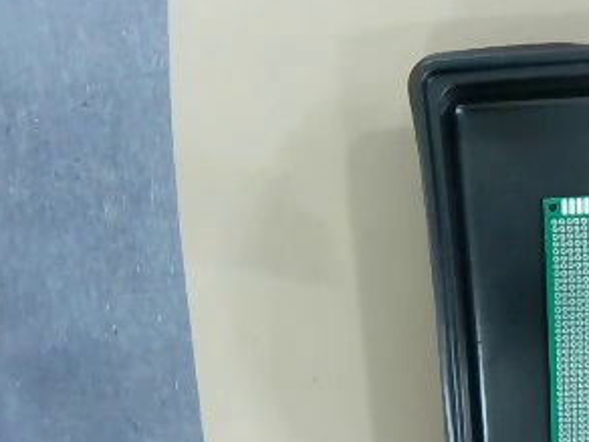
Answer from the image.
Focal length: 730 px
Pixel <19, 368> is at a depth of 131.1 cm.
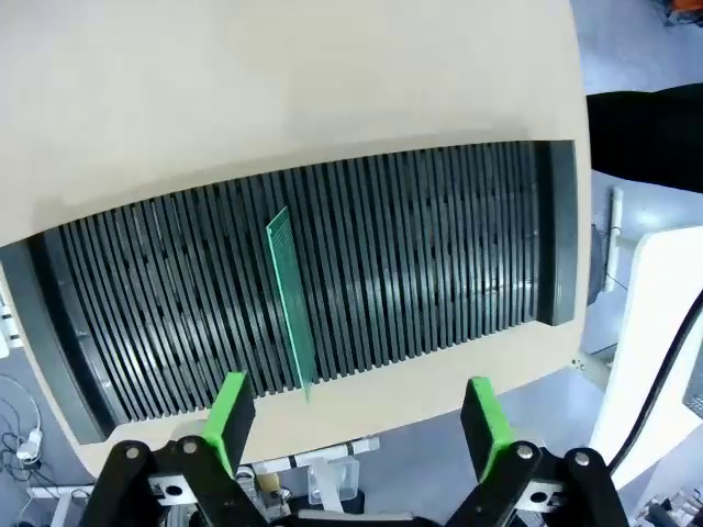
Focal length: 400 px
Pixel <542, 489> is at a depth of 8.6 cm.
